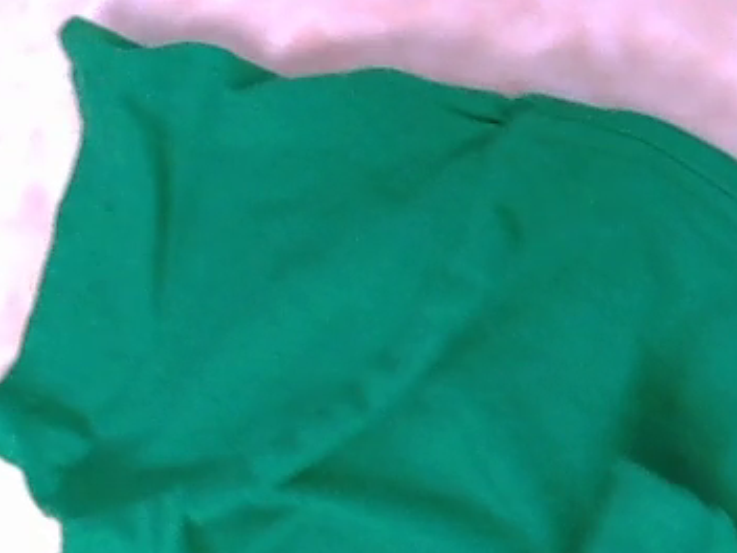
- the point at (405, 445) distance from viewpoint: 241mm
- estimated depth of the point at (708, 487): 203mm
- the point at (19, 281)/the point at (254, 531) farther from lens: the point at (19, 281)
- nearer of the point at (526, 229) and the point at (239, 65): the point at (526, 229)
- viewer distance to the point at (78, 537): 268mm
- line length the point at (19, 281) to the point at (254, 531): 147mm
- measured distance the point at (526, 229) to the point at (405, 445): 72mm
